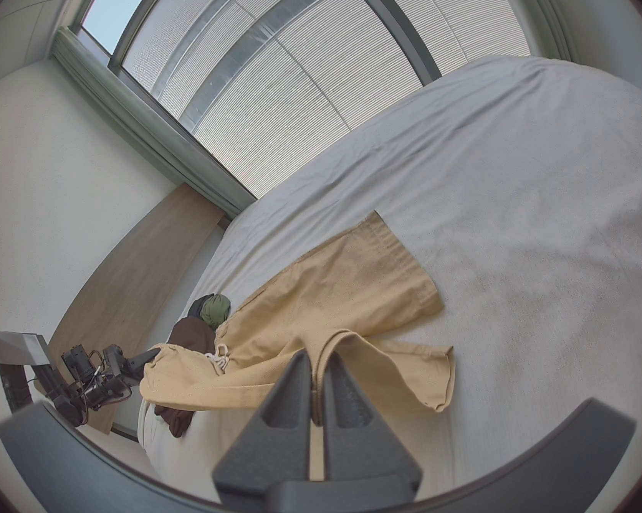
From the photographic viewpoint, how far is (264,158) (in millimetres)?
1215

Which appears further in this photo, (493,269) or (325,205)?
(325,205)

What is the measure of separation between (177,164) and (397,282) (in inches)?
59.13

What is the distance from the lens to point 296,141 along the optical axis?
3.719ft

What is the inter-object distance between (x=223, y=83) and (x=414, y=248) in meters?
1.390

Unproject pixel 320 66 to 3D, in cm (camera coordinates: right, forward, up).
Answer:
(0.2, 81.5, 103.7)

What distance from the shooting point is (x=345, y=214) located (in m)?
0.451

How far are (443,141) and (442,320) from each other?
403 mm

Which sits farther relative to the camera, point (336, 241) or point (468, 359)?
point (336, 241)

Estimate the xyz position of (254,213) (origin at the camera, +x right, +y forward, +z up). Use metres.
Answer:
(-0.380, 1.091, 0.244)

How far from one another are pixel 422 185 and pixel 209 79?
1384 millimetres

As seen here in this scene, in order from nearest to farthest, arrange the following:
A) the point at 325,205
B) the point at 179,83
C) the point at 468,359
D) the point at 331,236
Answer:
the point at 468,359, the point at 331,236, the point at 325,205, the point at 179,83

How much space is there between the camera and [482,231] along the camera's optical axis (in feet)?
0.685

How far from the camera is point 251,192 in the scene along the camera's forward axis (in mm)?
1385

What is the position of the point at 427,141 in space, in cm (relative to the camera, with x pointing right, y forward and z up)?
(26.6, 41.0, 27.8)

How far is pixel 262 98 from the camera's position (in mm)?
944

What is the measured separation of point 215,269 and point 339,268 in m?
0.778

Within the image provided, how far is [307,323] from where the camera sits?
305 millimetres

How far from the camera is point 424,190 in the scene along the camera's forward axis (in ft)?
1.071

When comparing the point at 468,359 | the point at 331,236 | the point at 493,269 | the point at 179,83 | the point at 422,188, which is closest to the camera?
the point at 468,359

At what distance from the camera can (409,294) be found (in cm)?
21.5

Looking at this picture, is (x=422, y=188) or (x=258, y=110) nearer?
(x=422, y=188)

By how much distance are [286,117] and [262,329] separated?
118.3cm
